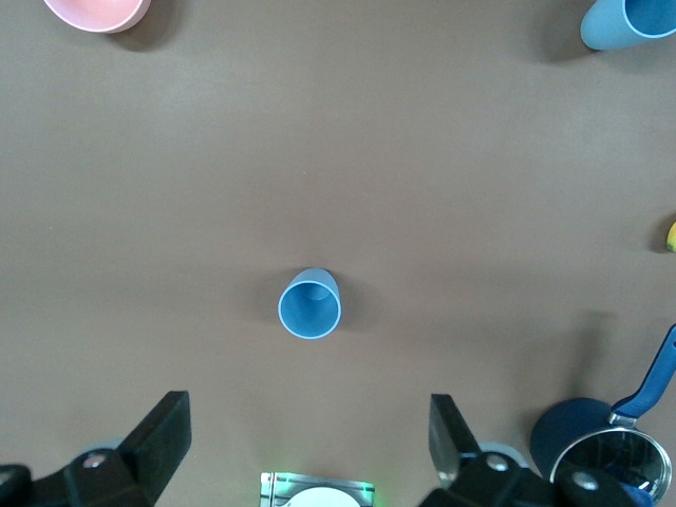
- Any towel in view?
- no
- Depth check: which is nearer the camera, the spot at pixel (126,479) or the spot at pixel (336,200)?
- the spot at pixel (126,479)
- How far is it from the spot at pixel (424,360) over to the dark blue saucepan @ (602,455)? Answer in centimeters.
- 31 centimeters
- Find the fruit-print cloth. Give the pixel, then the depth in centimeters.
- no fruit-print cloth in this image
